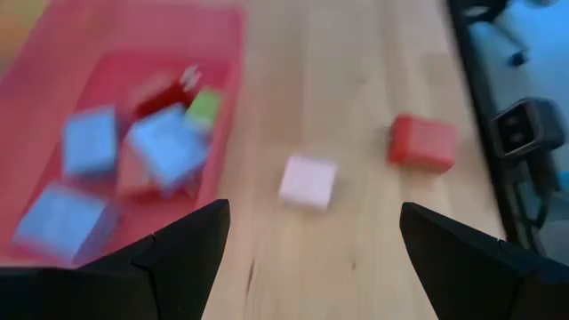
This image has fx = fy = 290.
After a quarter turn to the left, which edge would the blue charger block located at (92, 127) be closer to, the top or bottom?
Bottom.
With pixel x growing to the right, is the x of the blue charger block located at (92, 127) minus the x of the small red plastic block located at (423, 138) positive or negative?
Negative.
